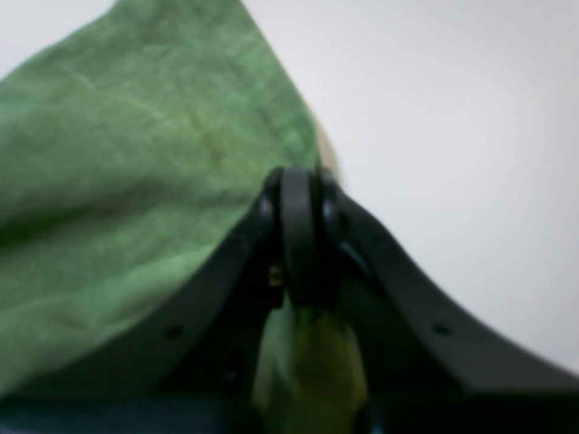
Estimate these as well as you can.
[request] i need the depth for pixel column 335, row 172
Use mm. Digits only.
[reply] 115
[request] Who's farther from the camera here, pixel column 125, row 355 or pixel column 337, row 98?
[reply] pixel column 337, row 98
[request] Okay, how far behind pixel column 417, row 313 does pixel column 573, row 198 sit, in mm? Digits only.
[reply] 47
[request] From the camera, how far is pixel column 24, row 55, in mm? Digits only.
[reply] 135
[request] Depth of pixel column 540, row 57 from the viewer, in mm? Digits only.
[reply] 115
